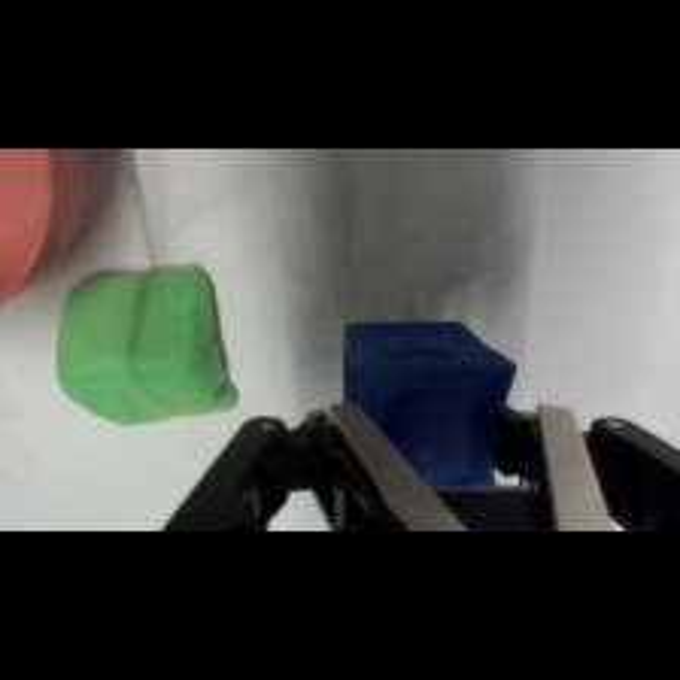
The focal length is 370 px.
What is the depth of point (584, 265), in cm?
22.0
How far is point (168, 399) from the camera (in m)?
0.21
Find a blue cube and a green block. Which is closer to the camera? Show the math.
Blue cube: at (441, 396), depth ≈ 12.9 cm
Green block: at (138, 347), depth ≈ 19.1 cm
Comparison: 12.9 < 19.1
Closer: blue cube
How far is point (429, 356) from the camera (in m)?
0.13
